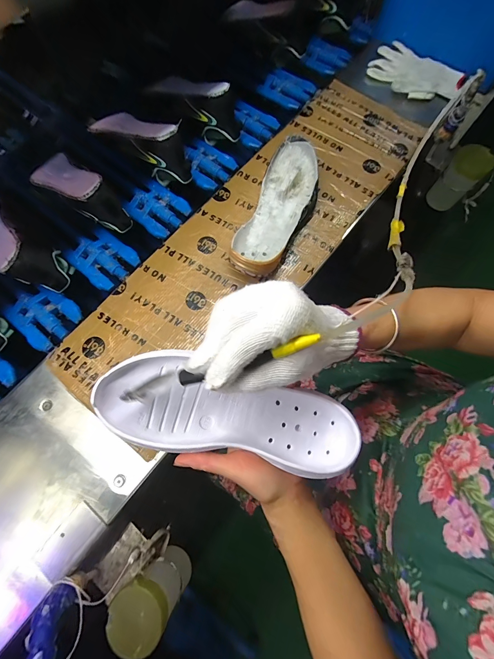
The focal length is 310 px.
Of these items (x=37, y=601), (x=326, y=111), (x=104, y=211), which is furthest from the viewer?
(x=326, y=111)

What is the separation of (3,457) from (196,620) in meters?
0.781

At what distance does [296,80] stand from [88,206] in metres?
0.543

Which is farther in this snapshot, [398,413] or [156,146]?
[156,146]

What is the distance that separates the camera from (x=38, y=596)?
376 mm

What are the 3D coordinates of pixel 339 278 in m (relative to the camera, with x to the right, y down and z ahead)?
(0.367, -0.208, 1.221)

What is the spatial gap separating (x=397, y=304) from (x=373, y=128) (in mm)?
440

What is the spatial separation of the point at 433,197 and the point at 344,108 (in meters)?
0.293

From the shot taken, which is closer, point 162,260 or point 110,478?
point 110,478

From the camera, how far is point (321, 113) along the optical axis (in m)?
0.592

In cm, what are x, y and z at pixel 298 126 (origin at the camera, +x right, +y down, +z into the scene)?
(10.1, -40.0, 58.0)

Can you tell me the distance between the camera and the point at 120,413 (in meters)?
0.280

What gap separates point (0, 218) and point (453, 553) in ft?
2.223

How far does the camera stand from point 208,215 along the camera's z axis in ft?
1.737

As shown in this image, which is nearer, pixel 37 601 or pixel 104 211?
pixel 37 601

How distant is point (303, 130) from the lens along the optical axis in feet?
1.912

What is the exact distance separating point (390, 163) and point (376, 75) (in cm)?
23.2

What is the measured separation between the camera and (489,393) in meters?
0.236

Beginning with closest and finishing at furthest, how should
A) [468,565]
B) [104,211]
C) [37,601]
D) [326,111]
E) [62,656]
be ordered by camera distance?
[468,565]
[62,656]
[37,601]
[104,211]
[326,111]

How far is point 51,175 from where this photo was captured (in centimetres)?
51.9

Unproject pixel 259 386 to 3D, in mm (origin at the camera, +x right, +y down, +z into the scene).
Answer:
(10, 44, 245)

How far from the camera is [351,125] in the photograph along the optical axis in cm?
58.3

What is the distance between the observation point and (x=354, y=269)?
1186 mm
